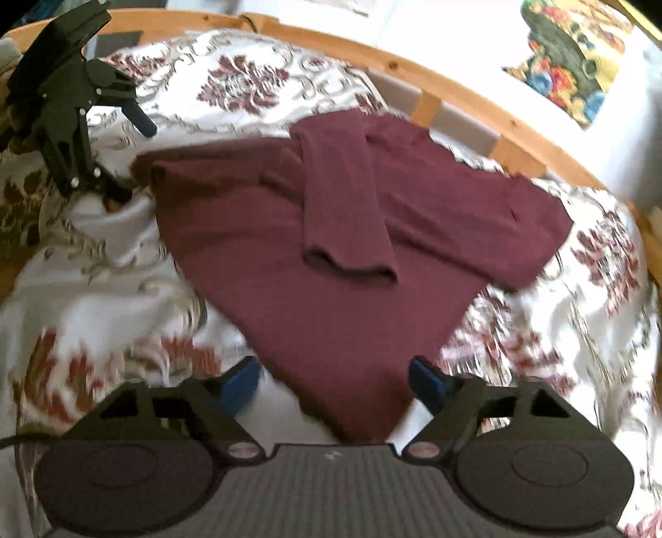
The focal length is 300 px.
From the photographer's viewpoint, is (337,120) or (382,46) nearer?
(337,120)

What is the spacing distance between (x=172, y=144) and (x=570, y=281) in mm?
550

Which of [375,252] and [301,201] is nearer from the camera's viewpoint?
[375,252]

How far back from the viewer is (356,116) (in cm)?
50.5

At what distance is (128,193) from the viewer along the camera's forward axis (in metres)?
0.228

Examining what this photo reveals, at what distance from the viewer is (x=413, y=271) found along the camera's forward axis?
0.960 feet

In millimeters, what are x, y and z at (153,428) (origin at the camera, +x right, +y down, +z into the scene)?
(-40, 32, 55)

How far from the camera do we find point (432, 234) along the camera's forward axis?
34.5 centimetres

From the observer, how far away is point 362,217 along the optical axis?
0.323 meters

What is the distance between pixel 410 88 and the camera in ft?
1.852

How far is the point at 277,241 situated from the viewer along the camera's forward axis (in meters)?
0.267

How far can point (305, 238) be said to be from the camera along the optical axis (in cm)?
28.1

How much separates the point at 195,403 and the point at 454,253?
0.314 m

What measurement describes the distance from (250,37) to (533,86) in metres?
0.628

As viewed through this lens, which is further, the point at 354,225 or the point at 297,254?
the point at 354,225

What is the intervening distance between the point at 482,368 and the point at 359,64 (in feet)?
2.207

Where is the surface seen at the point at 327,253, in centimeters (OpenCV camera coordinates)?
(-0.6, -3.0, 27.4)

